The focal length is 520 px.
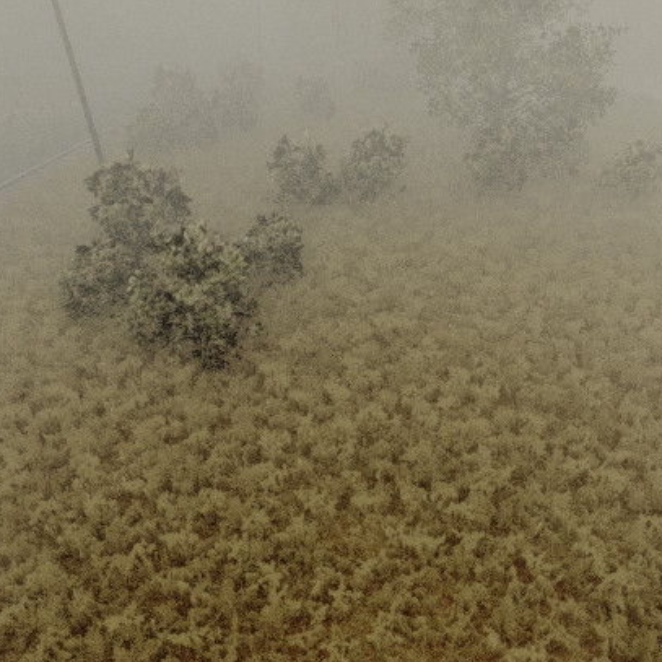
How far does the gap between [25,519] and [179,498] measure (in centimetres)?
292

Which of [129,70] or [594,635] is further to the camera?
[129,70]

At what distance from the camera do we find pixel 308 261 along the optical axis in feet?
58.5

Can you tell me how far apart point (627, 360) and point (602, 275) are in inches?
178

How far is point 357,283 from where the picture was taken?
16.7m

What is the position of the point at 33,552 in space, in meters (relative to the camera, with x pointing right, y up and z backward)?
(-5.06, -3.83, -9.04)

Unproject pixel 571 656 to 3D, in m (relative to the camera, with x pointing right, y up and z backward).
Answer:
(3.47, -4.68, -6.64)

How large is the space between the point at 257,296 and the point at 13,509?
932 cm

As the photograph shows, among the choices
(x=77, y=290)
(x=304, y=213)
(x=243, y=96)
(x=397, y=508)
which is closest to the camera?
(x=397, y=508)

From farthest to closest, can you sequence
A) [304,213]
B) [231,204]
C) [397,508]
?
1. [231,204]
2. [304,213]
3. [397,508]

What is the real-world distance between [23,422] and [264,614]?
8006 millimetres

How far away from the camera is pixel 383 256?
1814cm

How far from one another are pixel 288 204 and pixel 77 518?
16487mm

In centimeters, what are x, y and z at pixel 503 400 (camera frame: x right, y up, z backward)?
(406, -165, -1172)

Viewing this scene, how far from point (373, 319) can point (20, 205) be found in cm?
1827

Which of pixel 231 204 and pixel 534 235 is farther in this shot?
pixel 231 204

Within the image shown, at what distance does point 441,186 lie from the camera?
82.2ft

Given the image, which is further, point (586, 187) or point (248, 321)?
point (586, 187)

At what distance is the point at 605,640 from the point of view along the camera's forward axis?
6.68 m

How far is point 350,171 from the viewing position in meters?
23.8

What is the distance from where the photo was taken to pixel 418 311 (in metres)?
14.9

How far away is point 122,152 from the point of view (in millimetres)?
32615

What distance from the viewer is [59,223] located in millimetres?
22645
